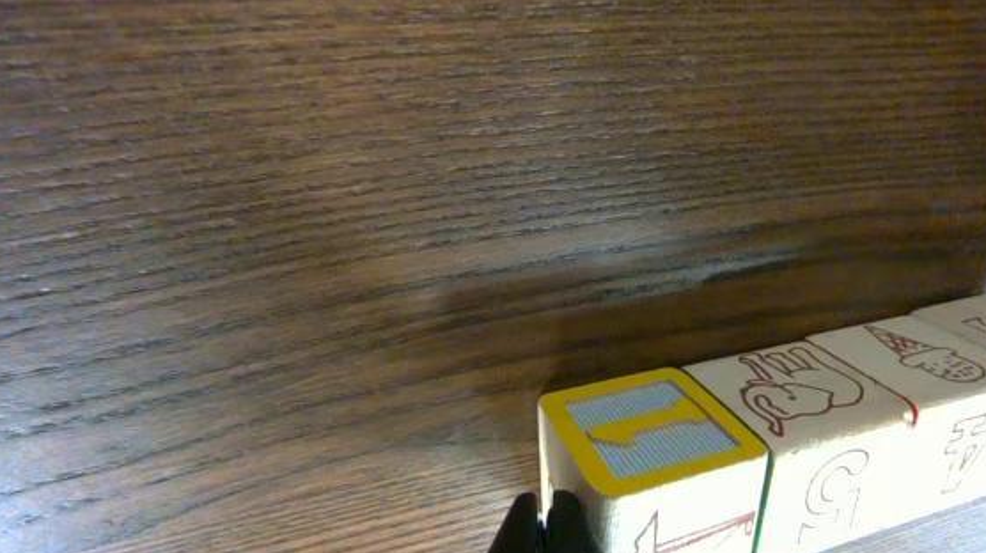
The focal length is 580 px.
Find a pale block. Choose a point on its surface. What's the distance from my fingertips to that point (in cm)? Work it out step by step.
Where the fingertips would meet: pixel (546, 521), depth ≈ 9.5 cm
Pale block: pixel (830, 420), depth ≈ 9.6 cm
Ahead = object depth − fingertip depth = 9.6 − 9.5 = 0.1 cm
Right of the fingertips ≈ 4.8 cm
Down from the fingertips ≈ -1.7 cm
Straight-line distance = √(ahead² + right² + down²) = √(0.1² + 4.8² + (-1.7)²) = 5.1 cm
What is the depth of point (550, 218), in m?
0.095
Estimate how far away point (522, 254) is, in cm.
9.5
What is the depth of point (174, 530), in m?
0.093
